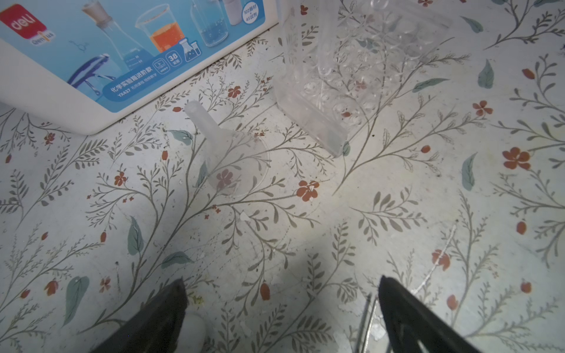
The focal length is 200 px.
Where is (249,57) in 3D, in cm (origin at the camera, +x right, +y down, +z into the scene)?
(-3.7, -12.5, 22.3)

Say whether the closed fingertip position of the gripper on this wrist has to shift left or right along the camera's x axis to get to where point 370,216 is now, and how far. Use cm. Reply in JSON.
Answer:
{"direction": "right", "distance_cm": 6.9}

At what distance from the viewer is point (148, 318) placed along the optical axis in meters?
0.07

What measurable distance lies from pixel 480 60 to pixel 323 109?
153 millimetres

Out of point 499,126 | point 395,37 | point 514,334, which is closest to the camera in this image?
point 514,334

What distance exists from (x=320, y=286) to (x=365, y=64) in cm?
19.5

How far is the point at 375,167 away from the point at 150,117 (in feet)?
0.76

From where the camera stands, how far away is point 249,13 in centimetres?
19.8

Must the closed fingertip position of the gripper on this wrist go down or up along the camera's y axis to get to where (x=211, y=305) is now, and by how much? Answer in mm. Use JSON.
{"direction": "down", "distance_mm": 40}

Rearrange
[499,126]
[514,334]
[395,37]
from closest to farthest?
1. [514,334]
2. [499,126]
3. [395,37]

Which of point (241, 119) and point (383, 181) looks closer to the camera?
point (383, 181)

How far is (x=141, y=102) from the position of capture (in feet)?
0.68

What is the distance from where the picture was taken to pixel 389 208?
155 mm

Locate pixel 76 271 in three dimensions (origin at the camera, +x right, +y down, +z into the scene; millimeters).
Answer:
(-177, 76, 170)

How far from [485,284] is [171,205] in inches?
9.60

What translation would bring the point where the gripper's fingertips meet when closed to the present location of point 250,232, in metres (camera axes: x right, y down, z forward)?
(-0.026, -0.008, 0.068)

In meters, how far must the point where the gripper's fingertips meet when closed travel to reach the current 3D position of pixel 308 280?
0.06

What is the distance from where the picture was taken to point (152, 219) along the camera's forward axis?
0.578 ft

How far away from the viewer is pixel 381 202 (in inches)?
6.19

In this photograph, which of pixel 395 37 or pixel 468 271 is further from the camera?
pixel 395 37

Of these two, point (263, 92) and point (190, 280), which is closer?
point (190, 280)

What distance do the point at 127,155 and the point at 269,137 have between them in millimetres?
147

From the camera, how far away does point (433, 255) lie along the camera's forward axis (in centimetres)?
14.2

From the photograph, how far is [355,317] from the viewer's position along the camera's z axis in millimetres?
135

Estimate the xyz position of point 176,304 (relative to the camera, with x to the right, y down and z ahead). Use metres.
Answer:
(-0.046, 0.052, 0.086)

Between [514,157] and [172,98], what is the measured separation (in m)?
0.32

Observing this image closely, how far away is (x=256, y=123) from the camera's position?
0.640 feet
